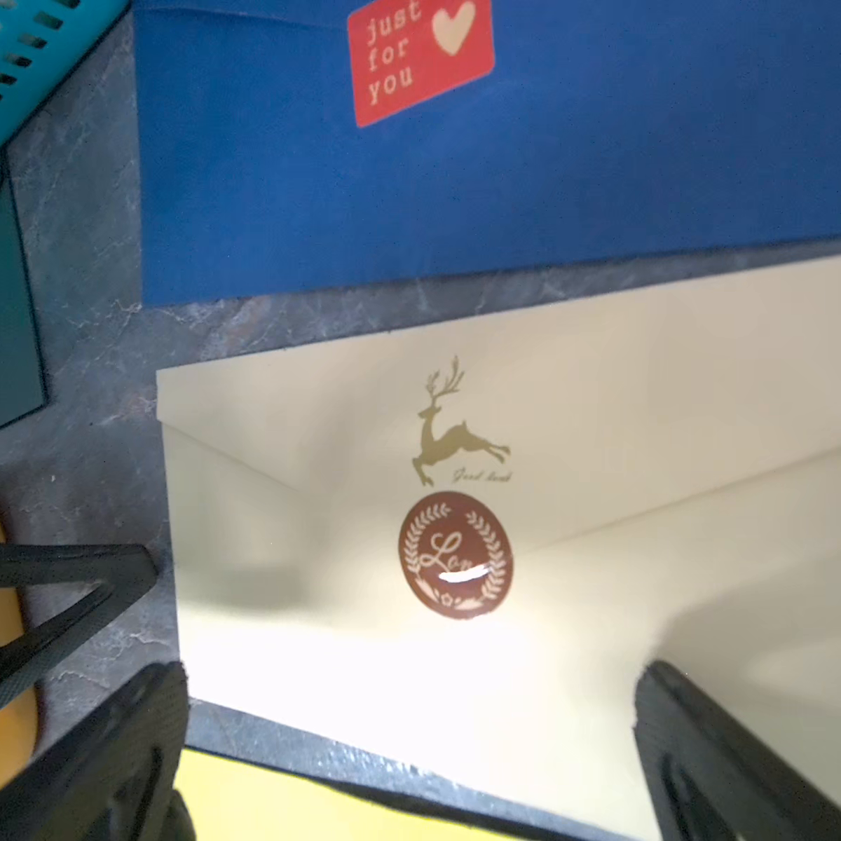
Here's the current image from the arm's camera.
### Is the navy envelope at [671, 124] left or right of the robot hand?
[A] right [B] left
[A]

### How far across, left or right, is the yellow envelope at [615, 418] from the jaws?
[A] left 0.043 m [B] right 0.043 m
[B]

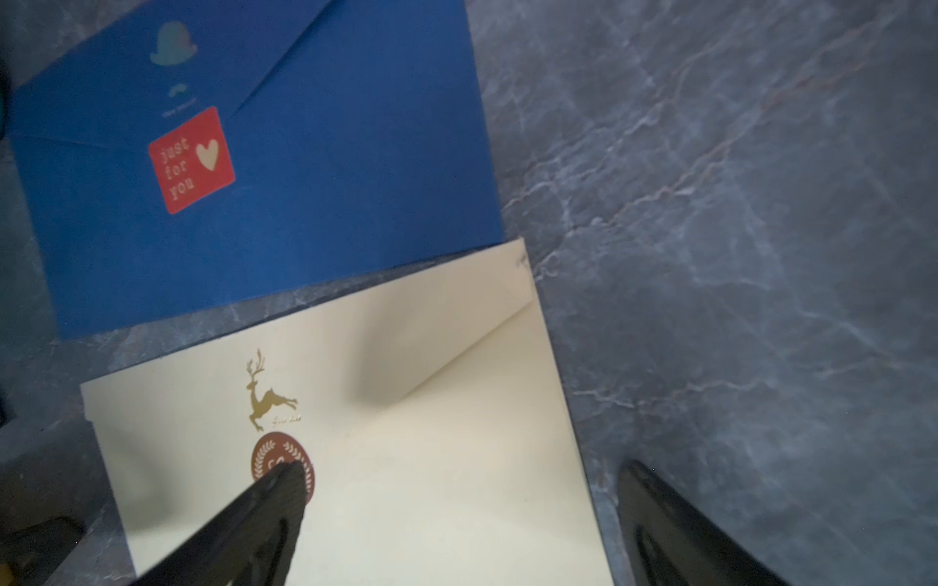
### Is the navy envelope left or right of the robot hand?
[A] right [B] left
[B]

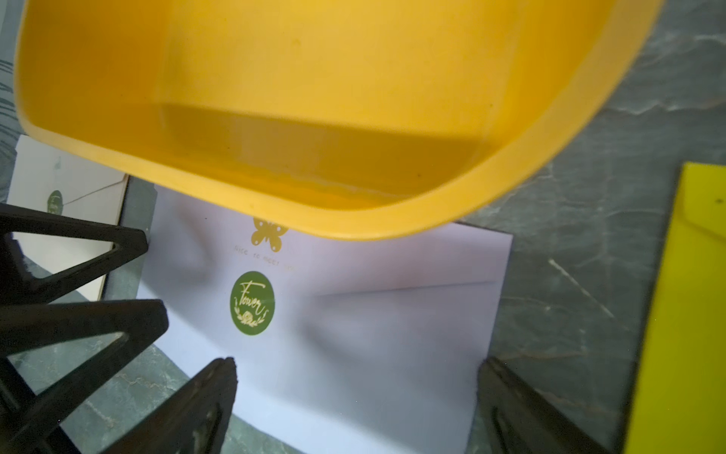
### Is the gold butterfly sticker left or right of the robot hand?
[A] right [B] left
[B]

